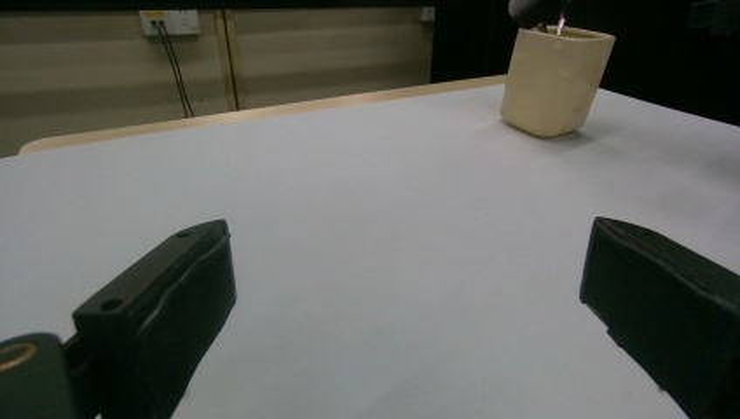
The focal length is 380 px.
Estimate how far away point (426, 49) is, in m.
1.851
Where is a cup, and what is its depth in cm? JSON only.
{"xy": [559, 61], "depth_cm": 38.9}
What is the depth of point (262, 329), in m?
0.203
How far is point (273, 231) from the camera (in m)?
0.273
